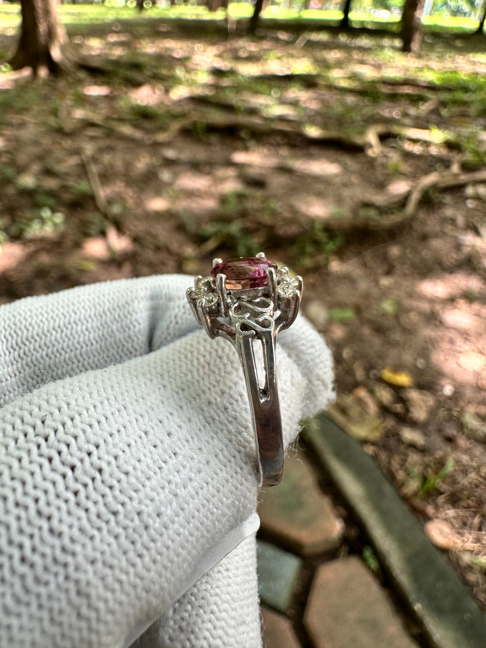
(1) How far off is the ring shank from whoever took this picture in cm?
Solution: 6.2 centimetres
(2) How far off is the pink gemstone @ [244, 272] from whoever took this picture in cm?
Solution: 6.7 centimetres
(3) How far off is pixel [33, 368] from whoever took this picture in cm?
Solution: 7.4 centimetres
